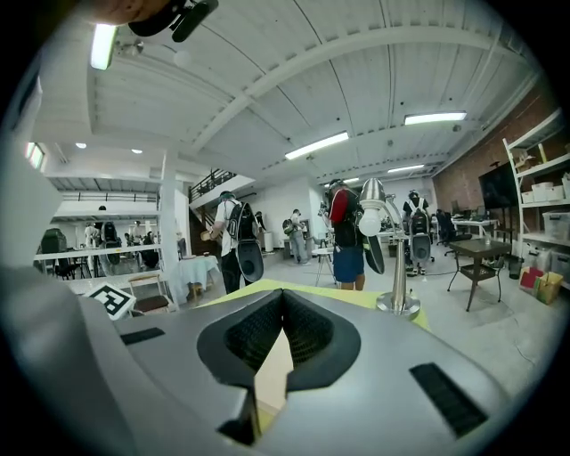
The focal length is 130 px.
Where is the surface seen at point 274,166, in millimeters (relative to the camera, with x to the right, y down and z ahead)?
(-303, -1657, 3631)

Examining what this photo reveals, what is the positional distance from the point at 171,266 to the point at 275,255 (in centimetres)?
292.2

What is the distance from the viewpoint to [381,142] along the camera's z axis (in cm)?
250.4

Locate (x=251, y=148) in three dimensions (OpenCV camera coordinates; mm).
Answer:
(-735, -1677, 2650)

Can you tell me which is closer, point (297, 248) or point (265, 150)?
point (265, 150)

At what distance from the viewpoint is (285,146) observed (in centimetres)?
271.3

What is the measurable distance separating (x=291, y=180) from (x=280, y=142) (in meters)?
2.083

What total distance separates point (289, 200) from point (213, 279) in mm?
3444

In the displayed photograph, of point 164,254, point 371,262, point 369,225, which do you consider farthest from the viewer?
point 164,254

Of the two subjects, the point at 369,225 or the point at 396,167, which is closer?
the point at 369,225

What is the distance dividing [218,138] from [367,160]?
3.963 meters

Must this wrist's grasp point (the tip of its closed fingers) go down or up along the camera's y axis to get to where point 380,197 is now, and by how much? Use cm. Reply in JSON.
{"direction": "up", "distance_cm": 11.3}

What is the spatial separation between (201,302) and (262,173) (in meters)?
3.538

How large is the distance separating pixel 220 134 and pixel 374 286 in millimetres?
3756

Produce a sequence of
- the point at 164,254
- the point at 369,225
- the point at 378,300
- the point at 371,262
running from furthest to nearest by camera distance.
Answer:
the point at 164,254 → the point at 371,262 → the point at 378,300 → the point at 369,225

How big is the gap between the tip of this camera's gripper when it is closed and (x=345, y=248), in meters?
1.367

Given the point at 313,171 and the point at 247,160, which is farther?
the point at 313,171

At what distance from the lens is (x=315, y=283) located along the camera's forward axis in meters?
2.386

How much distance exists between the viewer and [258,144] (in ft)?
8.401

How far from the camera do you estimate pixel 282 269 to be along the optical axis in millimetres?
3468

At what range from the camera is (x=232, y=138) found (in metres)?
2.215

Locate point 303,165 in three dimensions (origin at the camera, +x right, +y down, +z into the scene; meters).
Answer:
(0.513, -1.739, 3.678)

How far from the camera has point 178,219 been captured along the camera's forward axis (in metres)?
3.596

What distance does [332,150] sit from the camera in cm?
292.8

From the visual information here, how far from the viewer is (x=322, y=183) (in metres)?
5.099

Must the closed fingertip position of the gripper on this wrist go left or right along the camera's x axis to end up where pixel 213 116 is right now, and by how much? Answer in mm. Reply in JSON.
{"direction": "left", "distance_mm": 1100}

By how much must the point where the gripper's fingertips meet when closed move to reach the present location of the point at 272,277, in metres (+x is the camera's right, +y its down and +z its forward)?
(-0.278, 1.136, 2.850)
